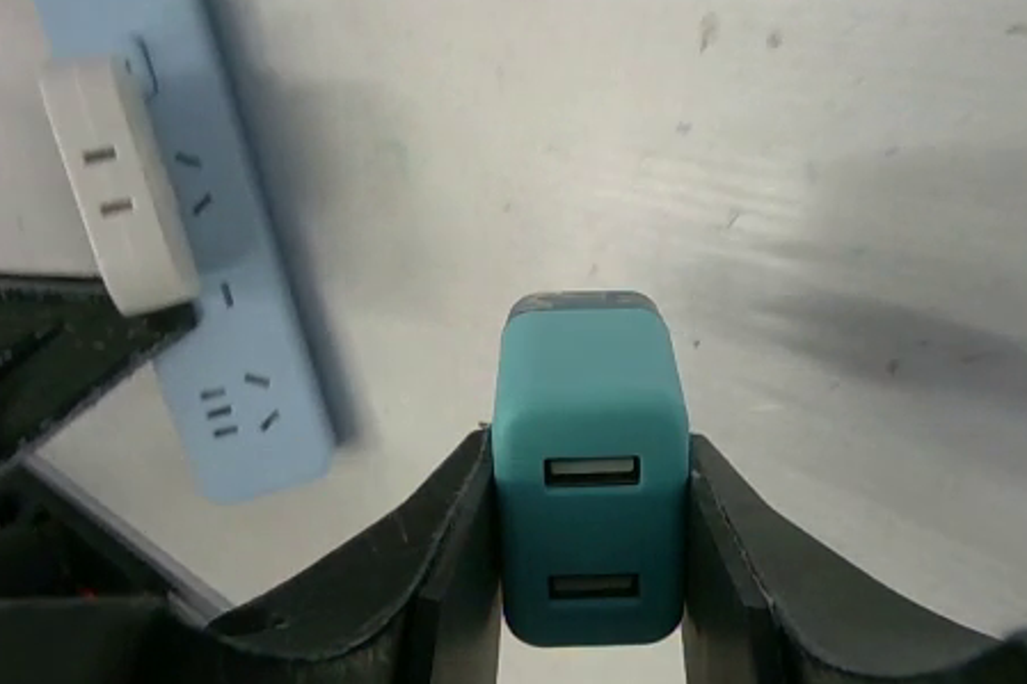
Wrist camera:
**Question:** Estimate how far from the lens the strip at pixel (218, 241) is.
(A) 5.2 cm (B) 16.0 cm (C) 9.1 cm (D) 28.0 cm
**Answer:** D

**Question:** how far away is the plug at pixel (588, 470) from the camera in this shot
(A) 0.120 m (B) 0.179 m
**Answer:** A

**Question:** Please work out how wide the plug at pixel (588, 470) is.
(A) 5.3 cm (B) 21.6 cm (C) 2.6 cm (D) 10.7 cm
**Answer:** C

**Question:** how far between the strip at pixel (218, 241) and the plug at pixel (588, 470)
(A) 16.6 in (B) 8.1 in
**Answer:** B

